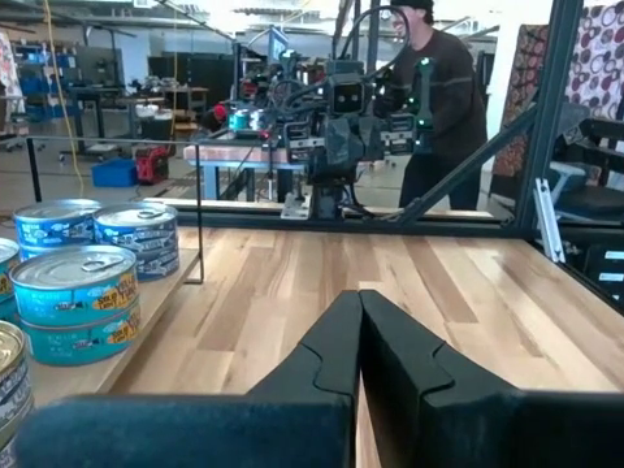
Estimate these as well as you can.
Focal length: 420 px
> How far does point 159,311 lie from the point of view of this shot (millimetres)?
403 mm
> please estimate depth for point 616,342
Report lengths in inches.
17.3 in
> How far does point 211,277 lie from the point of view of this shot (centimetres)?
57.1 cm
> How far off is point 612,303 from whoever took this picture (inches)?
20.6 in
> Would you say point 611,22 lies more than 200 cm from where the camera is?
yes
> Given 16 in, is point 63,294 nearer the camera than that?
yes
